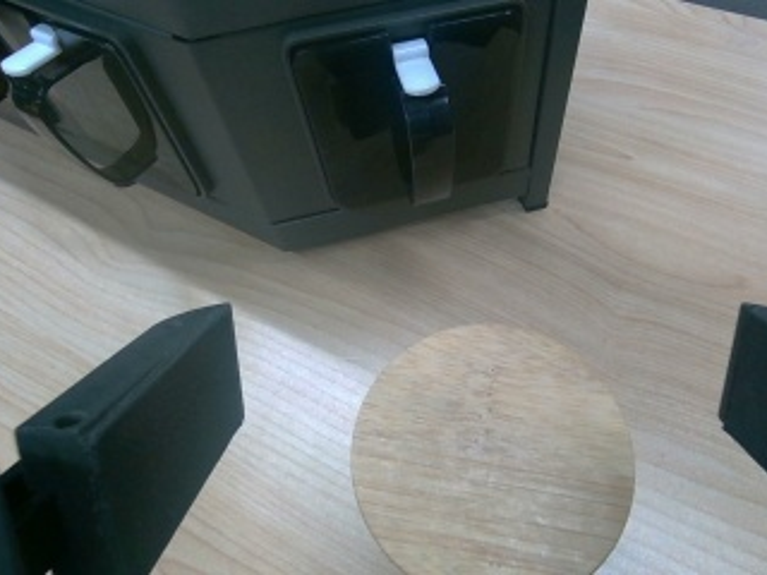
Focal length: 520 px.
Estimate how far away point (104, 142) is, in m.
0.213
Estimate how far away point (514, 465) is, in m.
0.115
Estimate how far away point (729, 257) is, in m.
0.245
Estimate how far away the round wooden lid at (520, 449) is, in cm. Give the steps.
Actual size ≈ 6.3 cm
Edges: (353, 449), (631, 449)
Size in the image = 631 - 353 = 278 px
Distance = focal length × actual size / size in the image = 520 × 6.3 / 278 = 11.8 cm
